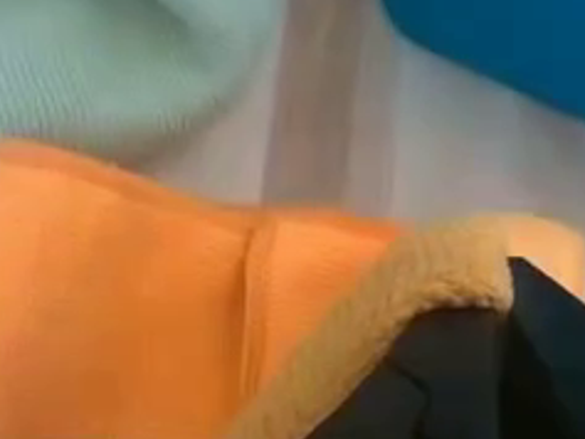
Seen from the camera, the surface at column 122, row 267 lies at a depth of 7.2 inches.
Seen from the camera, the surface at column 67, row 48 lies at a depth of 7.9 inches.
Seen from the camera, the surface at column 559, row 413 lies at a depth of 2.6 inches.
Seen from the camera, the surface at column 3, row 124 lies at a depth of 7.5 inches.
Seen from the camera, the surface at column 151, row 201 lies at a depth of 7.4 inches.
